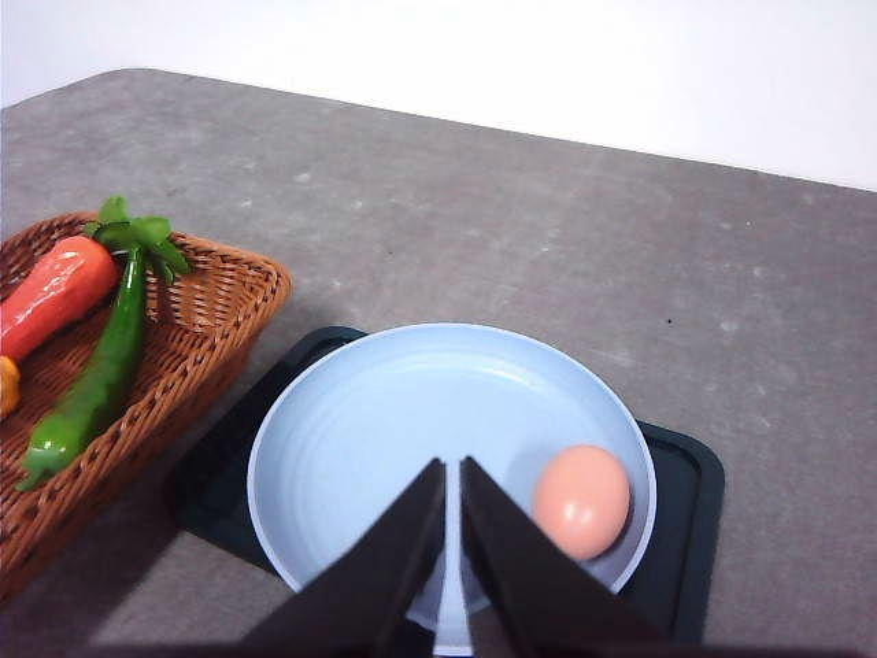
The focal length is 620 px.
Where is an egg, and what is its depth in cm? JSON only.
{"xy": [583, 501], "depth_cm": 27.9}
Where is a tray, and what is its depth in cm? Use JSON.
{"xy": [678, 550], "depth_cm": 30.3}
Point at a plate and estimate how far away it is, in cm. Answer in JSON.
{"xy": [399, 439], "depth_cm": 35.0}
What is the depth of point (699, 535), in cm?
30.7
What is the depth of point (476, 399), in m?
0.371
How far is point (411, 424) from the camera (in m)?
0.358
